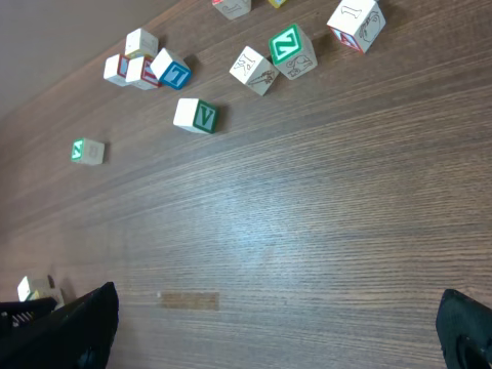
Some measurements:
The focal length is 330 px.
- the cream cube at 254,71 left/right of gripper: left
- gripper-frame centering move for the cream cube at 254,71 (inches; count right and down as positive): -0.9, -1.5
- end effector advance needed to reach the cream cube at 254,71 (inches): 9.7
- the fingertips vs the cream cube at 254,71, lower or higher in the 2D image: lower
